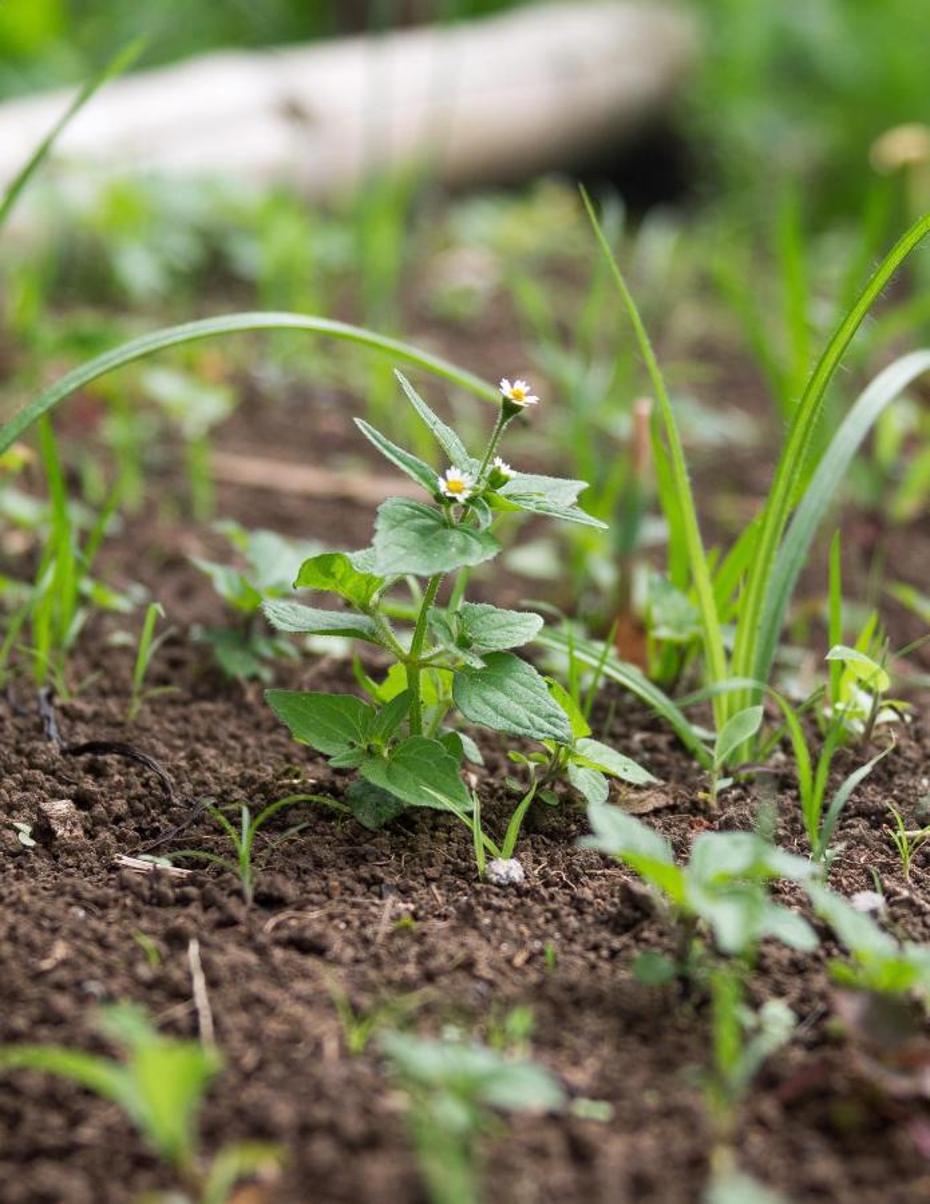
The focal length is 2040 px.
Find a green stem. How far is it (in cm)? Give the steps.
Pixel: (418, 653)
Edge pixels: (411, 735), (431, 577)
Size in the image = sqrt((431 - 411)^2 + (735 - 577)^2) = 159 px
Actual size ≈ 4.6 cm
Depth = focal length * actual size / size in the image = 2040 * 4.6 / 159 = 59.0 cm
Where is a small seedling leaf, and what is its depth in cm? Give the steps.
Pixel: (319, 621)
Edge pixels: (262, 610), (376, 632)
Size in the image = sqrt((376 - 262)^2 + (632 - 610)^2) = 116 px
Actual size ≈ 3.3 cm
Depth = focal length * actual size / size in the image = 2040 * 3.3 / 116 = 58.0 cm
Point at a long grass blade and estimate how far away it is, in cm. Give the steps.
Pixel: (677, 474)
Edge pixels: (585, 193), (721, 719)
Size in the image = sqrt((721 - 585)^2 + (719 - 193)^2) = 543 px
Actual size ≈ 17.2 cm
Depth = focal length * actual size / size in the image = 2040 * 17.2 / 543 = 64.6 cm
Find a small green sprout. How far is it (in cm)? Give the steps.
Pixel: (443, 642)
Edge pixels: (399, 373), (479, 871)
Size in the image = sqrt((479 - 399)^2 + (871 - 373)^2) = 504 px
Actual size ≈ 14.5 cm
Depth = focal length * actual size / size in the image = 2040 * 14.5 / 504 = 58.7 cm
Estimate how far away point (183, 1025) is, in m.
0.523
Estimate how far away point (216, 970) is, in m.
0.540
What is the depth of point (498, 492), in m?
0.575
